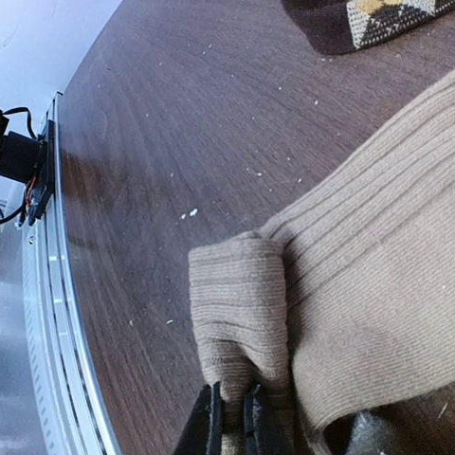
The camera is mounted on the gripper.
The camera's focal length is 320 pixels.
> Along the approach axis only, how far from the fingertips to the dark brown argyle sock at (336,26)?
I'd say 6.4 cm.
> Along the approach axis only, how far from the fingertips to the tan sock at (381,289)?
I'd say 0.5 cm.
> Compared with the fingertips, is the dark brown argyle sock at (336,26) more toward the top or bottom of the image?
The dark brown argyle sock at (336,26) is nearer the top of the image than the fingertips.
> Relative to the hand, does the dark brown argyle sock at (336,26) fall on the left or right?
Right!
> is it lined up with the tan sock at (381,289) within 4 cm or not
no
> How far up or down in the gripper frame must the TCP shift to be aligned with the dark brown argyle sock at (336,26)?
Go 11.6 cm up.
